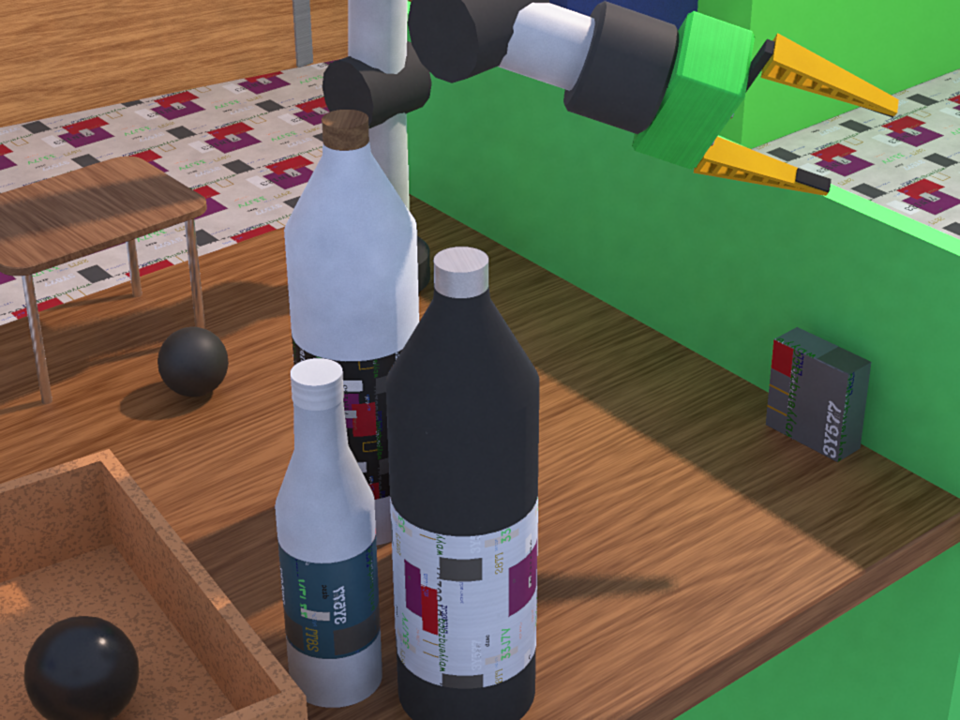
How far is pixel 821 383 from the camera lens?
1.308 metres

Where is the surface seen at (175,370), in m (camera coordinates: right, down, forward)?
(-0.242, 0.009, 1.378)

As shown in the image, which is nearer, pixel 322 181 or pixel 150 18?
pixel 322 181

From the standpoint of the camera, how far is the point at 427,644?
3.421 ft

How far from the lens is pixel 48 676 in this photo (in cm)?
103.9

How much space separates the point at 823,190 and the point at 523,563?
1.180 feet

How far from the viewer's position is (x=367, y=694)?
3.619 feet

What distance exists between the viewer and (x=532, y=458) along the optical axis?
3.269 ft

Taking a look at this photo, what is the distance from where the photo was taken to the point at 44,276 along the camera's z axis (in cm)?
286.2

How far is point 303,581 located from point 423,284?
0.548 meters

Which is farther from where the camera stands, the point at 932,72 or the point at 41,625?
the point at 932,72

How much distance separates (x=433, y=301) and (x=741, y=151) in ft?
1.078

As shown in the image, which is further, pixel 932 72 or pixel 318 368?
pixel 932 72

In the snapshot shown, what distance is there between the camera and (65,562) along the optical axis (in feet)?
4.005

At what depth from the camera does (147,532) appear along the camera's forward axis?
1.150m

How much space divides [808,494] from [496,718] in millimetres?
344

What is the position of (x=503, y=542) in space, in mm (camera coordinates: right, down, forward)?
(14, 106, 1003)
